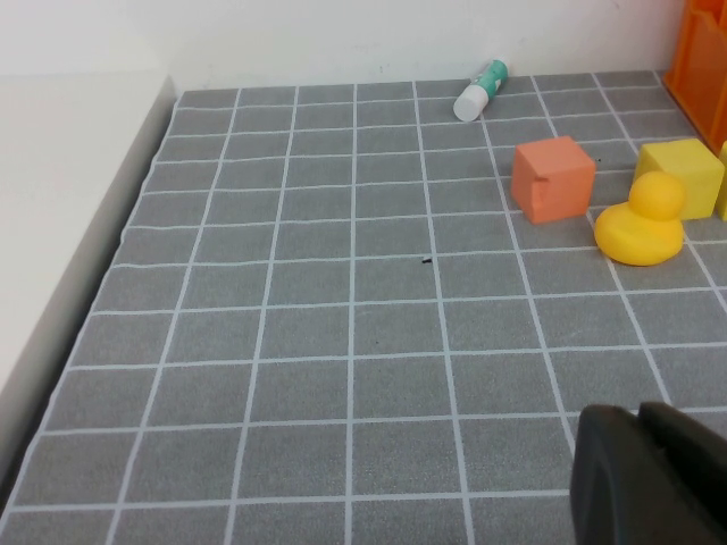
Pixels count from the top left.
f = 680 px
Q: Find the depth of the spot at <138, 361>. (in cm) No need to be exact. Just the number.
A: 35
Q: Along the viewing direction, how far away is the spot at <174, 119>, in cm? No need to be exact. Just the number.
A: 55
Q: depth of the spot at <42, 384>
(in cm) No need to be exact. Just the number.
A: 36
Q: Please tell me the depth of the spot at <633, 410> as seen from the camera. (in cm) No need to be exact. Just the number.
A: 31
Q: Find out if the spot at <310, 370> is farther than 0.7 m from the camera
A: No.
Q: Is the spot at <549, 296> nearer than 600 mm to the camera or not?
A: Yes.
